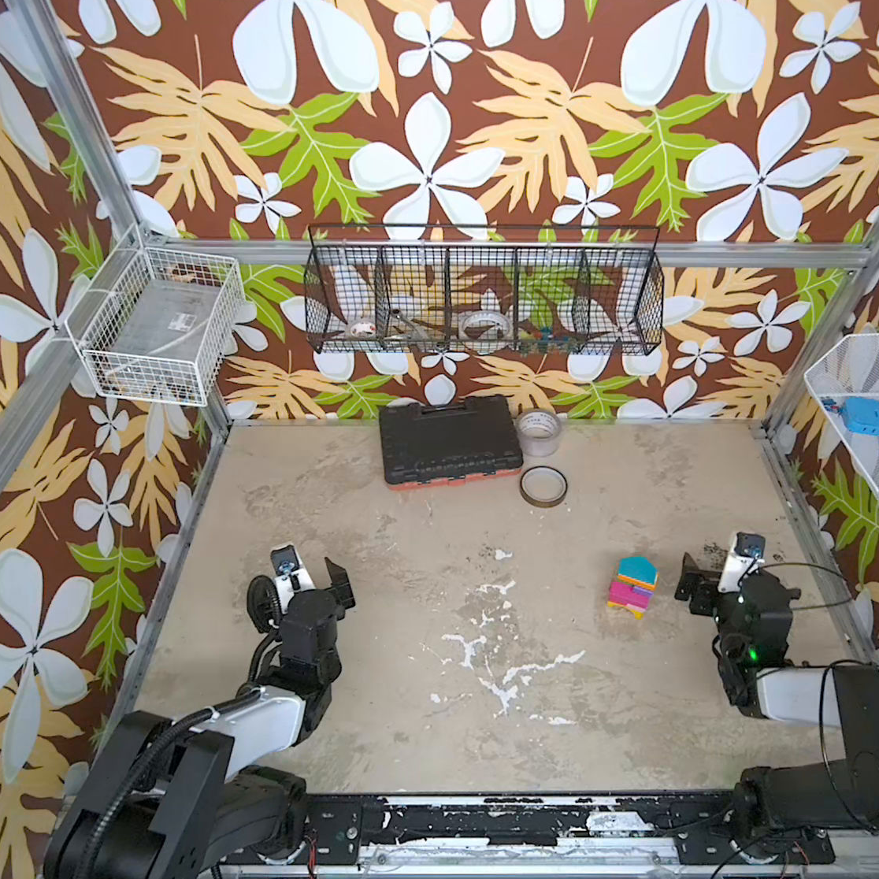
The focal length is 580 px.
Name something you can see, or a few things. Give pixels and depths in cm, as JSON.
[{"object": "magenta wood block", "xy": [618, 593], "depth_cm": 91.7}, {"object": "black base rail", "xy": [705, 831], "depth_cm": 75.5}, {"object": "blue object in basket", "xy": [862, 415], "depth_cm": 87.5}, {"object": "white tape roll in basket", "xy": [480, 323], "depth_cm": 100.7}, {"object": "brown tape roll", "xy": [539, 487], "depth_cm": 111.7}, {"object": "black wire basket", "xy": [409, 288], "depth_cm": 100.7}]
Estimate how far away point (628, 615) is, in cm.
94.8
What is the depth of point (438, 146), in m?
0.834
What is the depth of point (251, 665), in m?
0.713
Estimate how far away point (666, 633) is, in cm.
93.5
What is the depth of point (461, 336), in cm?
96.5
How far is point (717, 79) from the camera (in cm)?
76.7
